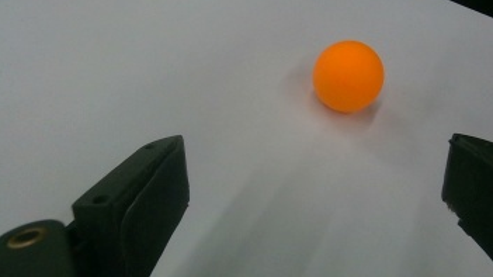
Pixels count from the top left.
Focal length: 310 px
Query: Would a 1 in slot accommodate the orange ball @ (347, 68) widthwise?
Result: no
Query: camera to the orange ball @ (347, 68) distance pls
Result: Approximately 15.9 cm.
